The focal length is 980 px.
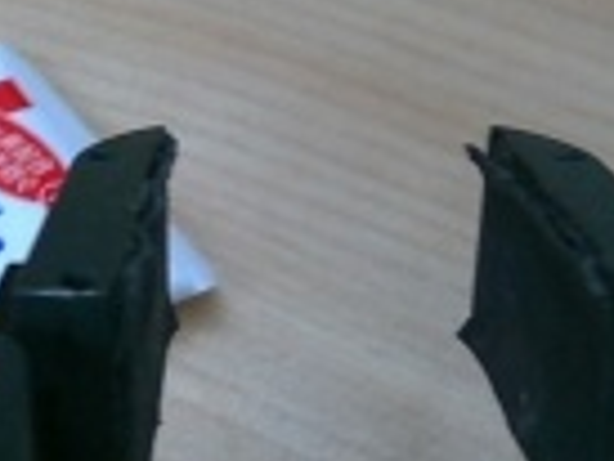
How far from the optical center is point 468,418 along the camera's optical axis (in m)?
0.151

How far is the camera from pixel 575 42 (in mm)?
181

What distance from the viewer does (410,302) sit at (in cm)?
15.9

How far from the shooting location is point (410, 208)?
16.6 cm

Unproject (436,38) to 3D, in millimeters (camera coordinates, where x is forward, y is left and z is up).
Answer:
(181, -24, 36)

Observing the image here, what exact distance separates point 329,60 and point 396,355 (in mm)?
57

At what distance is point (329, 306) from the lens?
0.521ft

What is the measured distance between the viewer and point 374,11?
0.605ft

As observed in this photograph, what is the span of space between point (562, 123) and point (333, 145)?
0.133 feet

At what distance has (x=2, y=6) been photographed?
185 millimetres

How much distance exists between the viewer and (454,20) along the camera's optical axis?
0.183m

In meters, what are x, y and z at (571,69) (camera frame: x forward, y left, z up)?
(0.178, -0.048, 0.030)

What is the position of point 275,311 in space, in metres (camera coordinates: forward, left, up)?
(0.158, 0.005, -0.013)

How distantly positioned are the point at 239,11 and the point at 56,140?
0.048m

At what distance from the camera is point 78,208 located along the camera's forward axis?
0.085 meters
